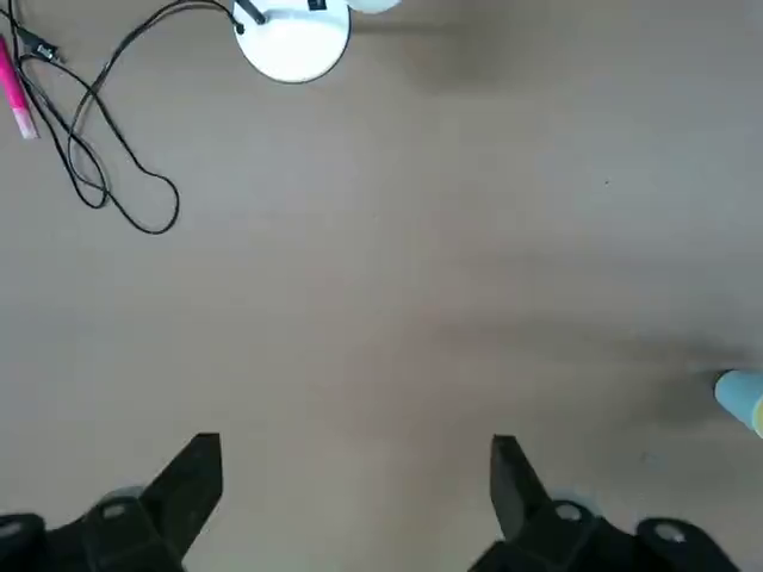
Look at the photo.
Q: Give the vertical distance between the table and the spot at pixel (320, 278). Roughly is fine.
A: 0 mm
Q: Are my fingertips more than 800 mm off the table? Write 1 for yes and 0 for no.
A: 0
